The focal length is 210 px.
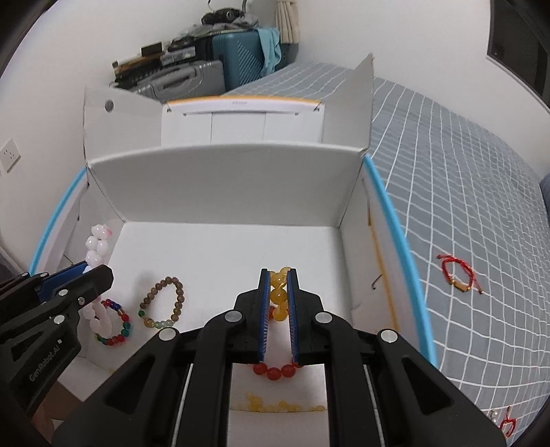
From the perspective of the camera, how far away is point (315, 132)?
0.390 m

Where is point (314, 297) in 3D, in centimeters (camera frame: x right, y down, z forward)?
(1.6, 3.5, 9.6)

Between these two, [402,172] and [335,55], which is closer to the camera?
[402,172]

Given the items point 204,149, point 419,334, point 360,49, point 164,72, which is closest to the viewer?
point 419,334

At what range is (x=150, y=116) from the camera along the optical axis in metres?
0.316

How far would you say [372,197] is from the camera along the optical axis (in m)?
0.170

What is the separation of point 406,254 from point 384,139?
1.566 feet

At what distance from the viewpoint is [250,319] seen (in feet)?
0.253

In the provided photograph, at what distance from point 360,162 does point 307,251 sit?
119mm

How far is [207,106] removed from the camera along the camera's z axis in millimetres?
363

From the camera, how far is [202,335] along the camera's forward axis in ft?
0.214

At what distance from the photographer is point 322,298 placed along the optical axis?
8.49 inches

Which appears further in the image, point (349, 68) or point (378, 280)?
point (349, 68)

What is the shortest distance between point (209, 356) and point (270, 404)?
0.510 ft

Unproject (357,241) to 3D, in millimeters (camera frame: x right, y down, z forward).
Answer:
(78, 18, 206)

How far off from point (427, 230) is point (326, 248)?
18.3cm

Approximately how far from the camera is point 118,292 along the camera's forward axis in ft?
0.661

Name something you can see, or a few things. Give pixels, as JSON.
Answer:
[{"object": "brown bead bracelet", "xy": [163, 303]}, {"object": "red cord bracelet", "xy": [459, 273]}, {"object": "grey checked bed", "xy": [464, 172]}, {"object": "yellow bead bracelet", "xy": [279, 292]}, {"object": "multicoloured bead bracelet", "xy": [115, 323]}]
